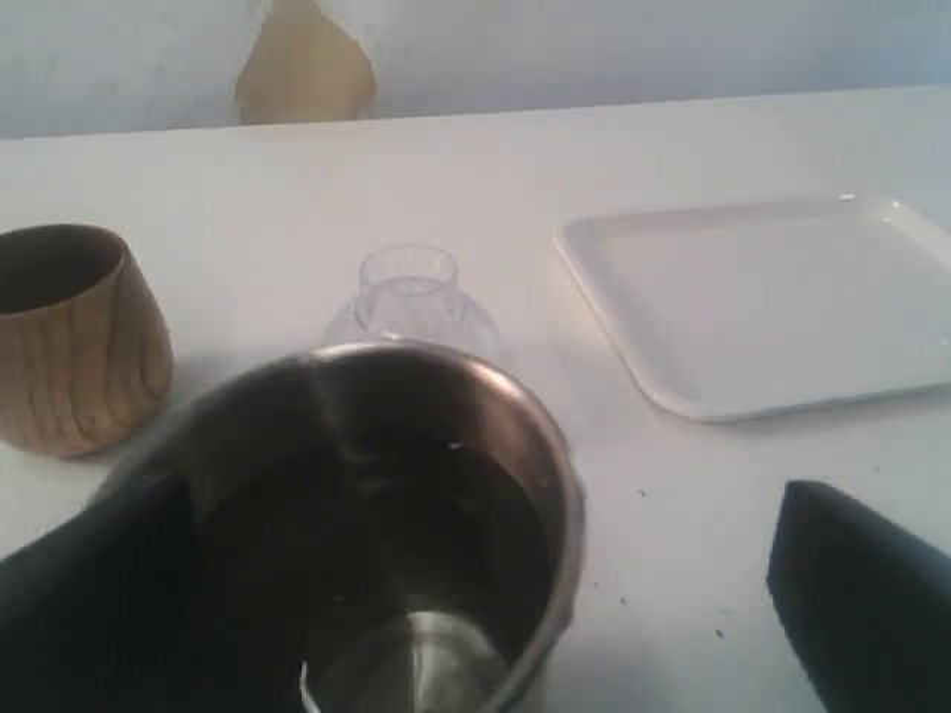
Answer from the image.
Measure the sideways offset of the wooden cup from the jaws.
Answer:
14.2 centimeters left.
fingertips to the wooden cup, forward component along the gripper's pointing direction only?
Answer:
14.7 centimeters.
